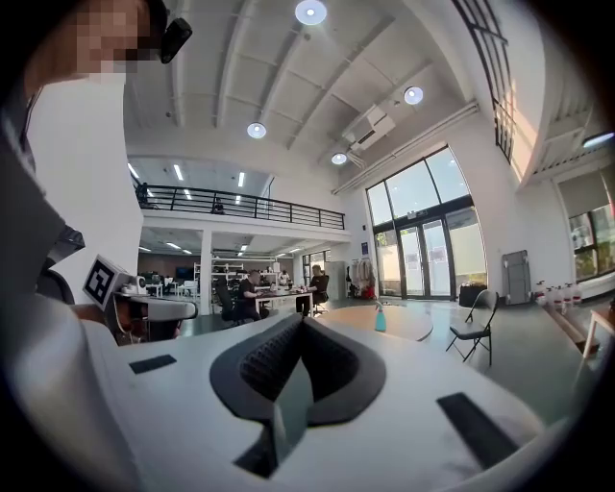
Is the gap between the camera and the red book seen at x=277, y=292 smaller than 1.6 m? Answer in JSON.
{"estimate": null}
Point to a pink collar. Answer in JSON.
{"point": null}
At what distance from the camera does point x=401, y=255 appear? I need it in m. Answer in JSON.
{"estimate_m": 4.09}
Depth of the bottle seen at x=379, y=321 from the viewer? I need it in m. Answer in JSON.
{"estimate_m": 0.86}
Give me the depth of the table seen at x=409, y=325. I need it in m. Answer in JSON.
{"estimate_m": 0.80}
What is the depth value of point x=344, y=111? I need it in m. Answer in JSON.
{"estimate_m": 3.40}
